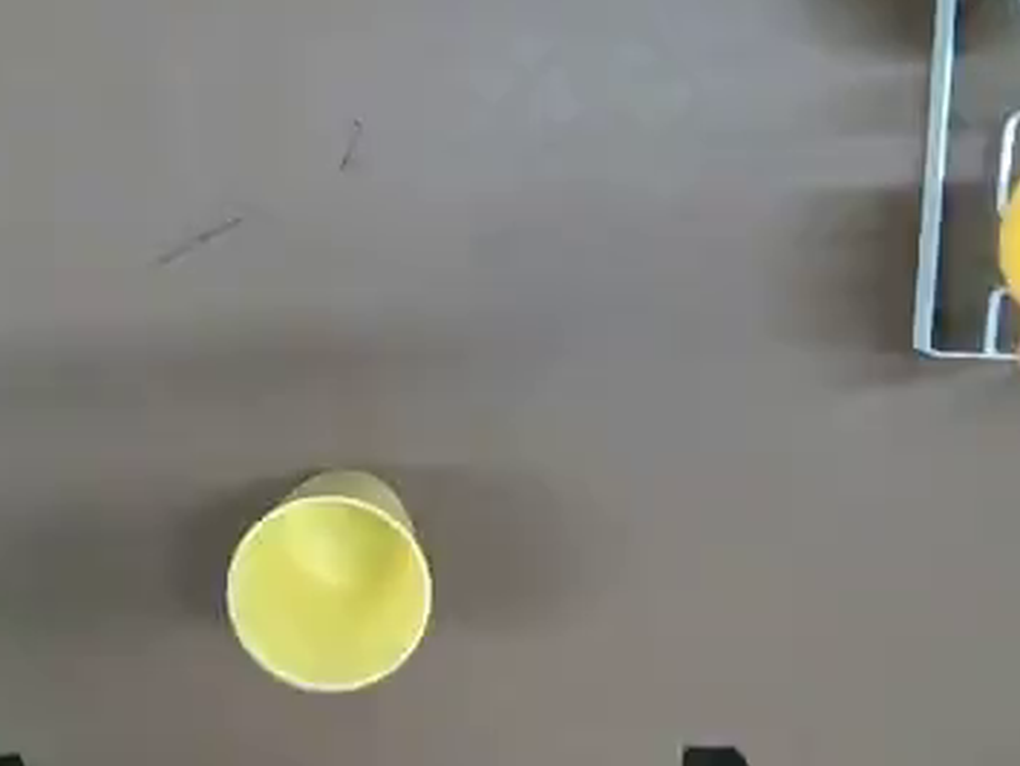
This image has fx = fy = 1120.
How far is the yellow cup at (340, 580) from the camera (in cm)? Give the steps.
Real size ≈ 7.7 cm
Endpoints: (236, 633), (417, 543)
Size in the image = √((417 - 236)² + (633 - 543)²) = 202 px
Depth = focal length × real size / size in the image = 1120 × 7.7 / 202 = 42.7 cm
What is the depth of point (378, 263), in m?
0.480
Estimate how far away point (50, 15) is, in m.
0.465
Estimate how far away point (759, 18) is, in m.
0.463
